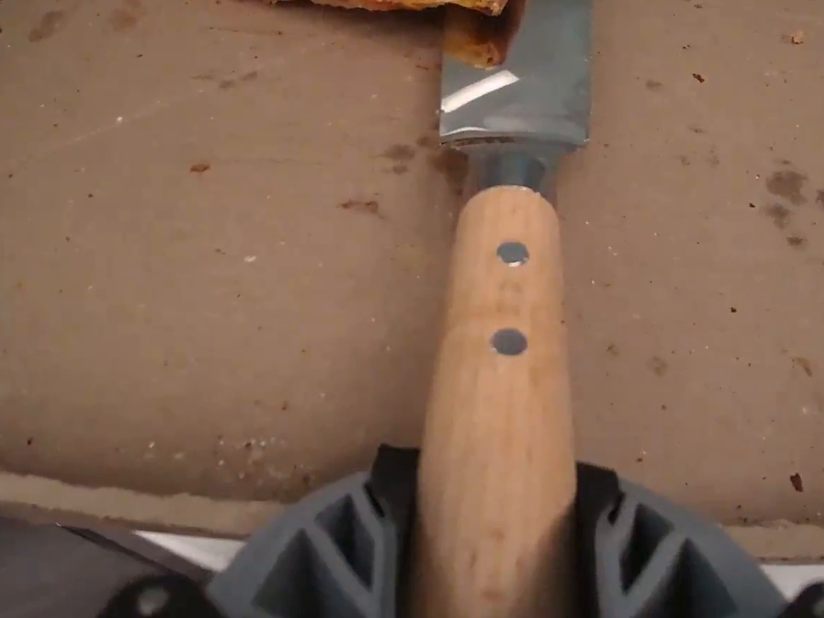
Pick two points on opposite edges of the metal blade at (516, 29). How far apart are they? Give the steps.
Real size ≈ 4.7 cm
Edge pixels: (445, 28), (591, 32)
Size in pixels = sqrt((591 - 445)^2 + (32 - 28)^2) = 146 px
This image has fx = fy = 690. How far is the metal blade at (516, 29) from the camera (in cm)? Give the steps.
Depth = focal length * real size / size in pixels = 690 * 4.7 / 146 = 22.2 cm
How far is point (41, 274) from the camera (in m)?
0.175
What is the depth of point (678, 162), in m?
0.229
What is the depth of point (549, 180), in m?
0.186
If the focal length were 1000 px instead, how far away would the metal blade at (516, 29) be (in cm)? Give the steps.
Depth = focal length * real size / size in pixels = 1000 * 4.7 / 146 = 32.2 cm
